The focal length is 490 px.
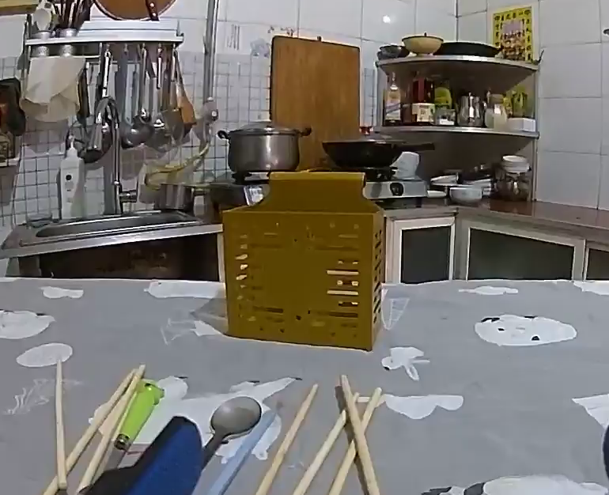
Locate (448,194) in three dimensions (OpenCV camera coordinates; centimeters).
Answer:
(59.3, -22.7, 196.6)

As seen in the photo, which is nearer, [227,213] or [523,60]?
[227,213]

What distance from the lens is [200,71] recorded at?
179.3cm

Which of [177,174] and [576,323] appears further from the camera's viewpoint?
[177,174]

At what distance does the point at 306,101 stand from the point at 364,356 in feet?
5.676

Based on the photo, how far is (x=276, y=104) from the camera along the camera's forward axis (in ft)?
6.405

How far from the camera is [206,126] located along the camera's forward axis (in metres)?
1.799

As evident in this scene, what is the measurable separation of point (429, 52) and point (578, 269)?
1192 mm

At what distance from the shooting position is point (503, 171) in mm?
2047

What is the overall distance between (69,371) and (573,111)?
2097 mm

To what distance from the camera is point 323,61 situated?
2.023 m

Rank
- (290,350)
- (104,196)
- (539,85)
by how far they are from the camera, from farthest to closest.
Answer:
(539,85) → (104,196) → (290,350)

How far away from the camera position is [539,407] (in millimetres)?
321

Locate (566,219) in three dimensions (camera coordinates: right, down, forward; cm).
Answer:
(84.3, -10.0, 141.9)

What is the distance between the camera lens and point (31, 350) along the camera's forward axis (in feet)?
1.468

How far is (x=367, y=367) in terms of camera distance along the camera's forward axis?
414 mm

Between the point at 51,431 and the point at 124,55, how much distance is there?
1603mm

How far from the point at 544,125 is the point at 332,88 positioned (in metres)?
0.972

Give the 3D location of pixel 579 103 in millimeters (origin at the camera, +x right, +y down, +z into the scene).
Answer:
(1153, -648, 1796)

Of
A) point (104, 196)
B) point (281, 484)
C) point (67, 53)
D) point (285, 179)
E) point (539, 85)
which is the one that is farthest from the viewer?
point (539, 85)

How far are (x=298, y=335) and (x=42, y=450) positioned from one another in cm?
27.2

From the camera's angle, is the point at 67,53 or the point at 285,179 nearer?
the point at 285,179

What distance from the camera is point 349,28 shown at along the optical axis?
2.073 meters
